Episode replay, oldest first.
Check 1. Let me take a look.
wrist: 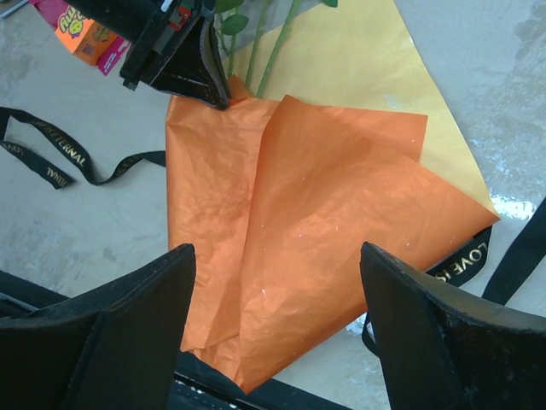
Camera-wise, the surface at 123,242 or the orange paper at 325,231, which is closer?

The orange paper at 325,231, by the look of it.

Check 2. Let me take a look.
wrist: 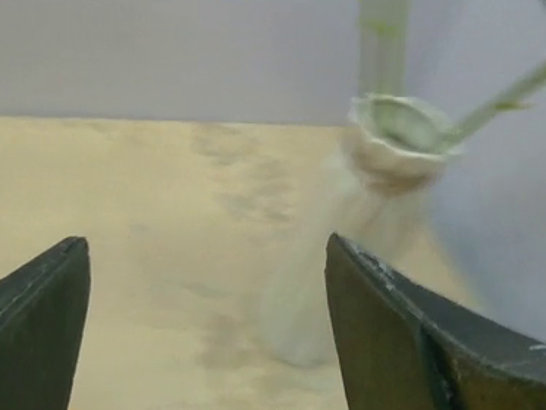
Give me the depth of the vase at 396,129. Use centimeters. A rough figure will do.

About 41cm from the camera.

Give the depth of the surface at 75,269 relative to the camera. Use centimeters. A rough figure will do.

13cm from the camera.

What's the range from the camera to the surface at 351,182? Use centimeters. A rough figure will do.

It's 42cm away.

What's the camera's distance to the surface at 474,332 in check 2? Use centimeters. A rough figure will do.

It's roughly 9cm from the lens.

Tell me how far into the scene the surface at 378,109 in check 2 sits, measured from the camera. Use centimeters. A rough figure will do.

42cm, roughly.

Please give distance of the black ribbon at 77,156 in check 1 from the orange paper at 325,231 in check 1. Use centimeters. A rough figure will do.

It's about 36cm.

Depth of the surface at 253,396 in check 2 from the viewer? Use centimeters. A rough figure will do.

Roughly 47cm.

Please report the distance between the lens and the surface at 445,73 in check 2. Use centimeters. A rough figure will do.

The surface at 445,73 in check 2 sits about 78cm away.

